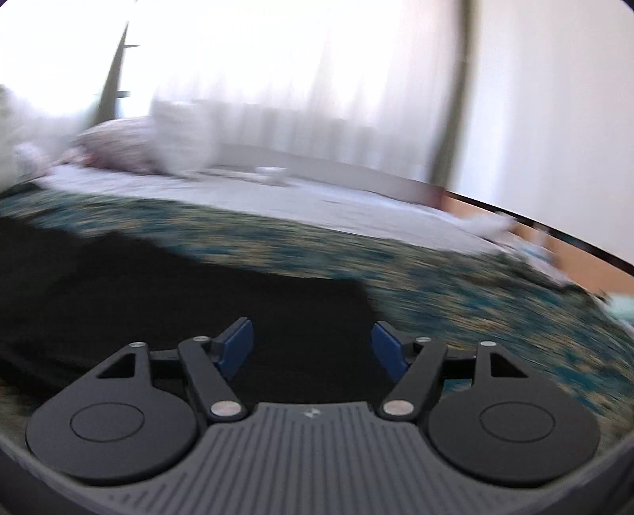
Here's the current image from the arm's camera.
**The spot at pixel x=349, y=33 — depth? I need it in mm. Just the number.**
1457

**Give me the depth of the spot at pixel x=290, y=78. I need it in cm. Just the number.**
152.3

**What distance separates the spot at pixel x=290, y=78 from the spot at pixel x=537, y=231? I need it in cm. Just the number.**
150.2

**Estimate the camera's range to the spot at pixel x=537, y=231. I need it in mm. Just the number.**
898

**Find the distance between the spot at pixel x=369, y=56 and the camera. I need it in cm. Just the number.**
151.4

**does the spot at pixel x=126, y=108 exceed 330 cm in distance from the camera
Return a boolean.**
false

